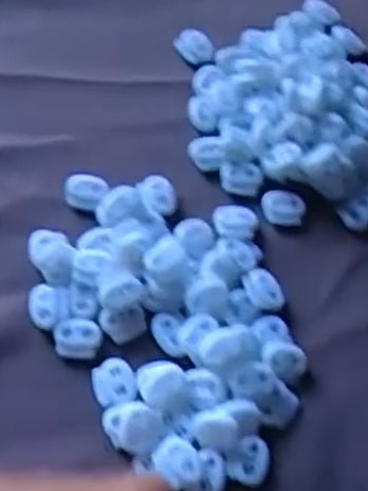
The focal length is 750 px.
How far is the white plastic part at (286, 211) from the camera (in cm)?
40.4
